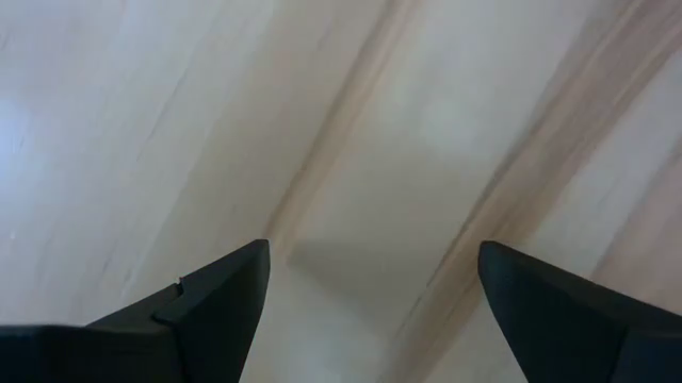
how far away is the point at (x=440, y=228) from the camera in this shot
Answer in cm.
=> 11.5 cm.
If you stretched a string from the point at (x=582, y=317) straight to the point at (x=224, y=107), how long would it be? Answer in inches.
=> 4.4 in.
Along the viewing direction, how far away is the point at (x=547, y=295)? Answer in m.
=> 0.076 m.
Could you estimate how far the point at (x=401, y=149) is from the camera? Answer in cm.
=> 11.3 cm.
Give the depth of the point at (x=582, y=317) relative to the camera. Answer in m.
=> 0.066 m.
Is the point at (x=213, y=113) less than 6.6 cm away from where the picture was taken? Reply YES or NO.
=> NO.
